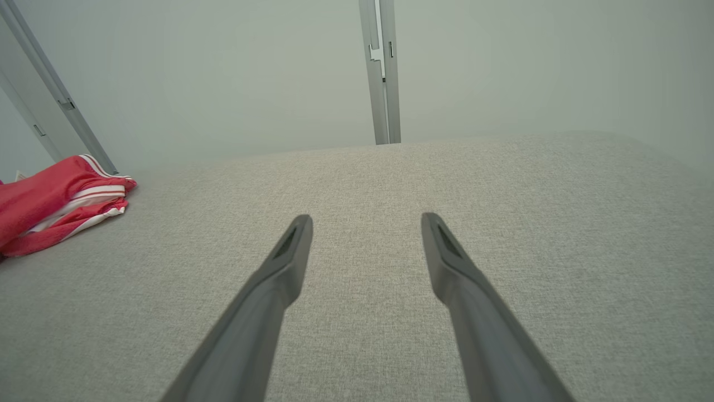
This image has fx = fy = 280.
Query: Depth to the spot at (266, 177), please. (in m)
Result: Along the camera's viewing axis, the spot at (266, 177) is 0.417 m out.
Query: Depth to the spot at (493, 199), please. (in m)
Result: Along the camera's viewing axis, the spot at (493, 199) is 0.301 m out.
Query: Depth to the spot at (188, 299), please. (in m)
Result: Along the camera's viewing axis, the spot at (188, 299) is 0.244 m out.
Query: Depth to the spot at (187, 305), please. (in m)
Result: Along the camera's viewing axis, the spot at (187, 305) is 0.239 m out.
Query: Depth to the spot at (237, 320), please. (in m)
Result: Along the camera's viewing axis, the spot at (237, 320) is 0.064 m out.
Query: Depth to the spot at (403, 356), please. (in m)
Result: Along the camera's viewing axis, the spot at (403, 356) is 0.184 m out.
